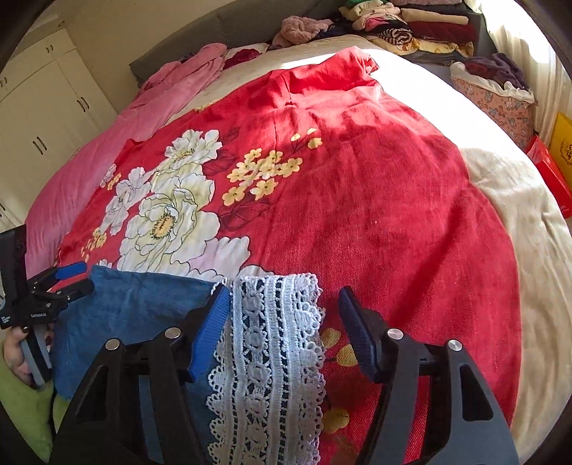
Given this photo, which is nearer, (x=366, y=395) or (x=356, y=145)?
(x=366, y=395)

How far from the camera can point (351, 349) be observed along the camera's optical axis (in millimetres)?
107

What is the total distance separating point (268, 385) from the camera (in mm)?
90

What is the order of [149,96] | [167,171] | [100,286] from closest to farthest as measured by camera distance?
[100,286] → [167,171] → [149,96]

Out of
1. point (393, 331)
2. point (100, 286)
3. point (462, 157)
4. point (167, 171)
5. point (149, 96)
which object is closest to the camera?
point (393, 331)

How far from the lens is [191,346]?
0.222 ft

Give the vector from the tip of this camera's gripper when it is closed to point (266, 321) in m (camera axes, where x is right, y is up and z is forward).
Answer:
(-0.009, -0.006, -0.029)

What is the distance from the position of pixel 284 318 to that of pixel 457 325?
96 mm

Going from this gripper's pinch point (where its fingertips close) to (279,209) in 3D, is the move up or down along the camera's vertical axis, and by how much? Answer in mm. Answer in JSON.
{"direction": "up", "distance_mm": 58}

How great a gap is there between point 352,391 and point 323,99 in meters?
0.352

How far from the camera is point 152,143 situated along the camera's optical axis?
42.4cm

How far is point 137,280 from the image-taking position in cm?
17.5

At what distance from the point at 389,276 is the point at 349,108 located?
0.221 m

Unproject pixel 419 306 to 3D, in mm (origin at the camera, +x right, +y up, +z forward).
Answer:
(75, -39, 100)

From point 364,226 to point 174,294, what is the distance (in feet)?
0.470

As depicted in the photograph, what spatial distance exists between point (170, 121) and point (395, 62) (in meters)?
0.793

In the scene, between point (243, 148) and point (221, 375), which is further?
point (243, 148)

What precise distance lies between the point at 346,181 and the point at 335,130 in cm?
9.2

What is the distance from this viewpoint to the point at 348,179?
0.164 meters

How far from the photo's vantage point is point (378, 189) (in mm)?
147

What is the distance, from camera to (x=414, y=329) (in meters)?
0.094

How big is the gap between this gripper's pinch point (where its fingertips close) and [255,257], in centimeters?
4.1

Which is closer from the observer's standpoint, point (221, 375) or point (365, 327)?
point (365, 327)

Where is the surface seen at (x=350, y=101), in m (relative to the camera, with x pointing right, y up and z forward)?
(0.094, 0.187, 0.257)

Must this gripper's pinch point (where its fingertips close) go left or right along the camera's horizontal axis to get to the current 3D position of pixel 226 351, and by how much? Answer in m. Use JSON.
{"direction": "left", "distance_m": 0.033}

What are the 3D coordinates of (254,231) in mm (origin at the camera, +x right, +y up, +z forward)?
(-24, 3, 177)

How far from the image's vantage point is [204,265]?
17.2 centimetres
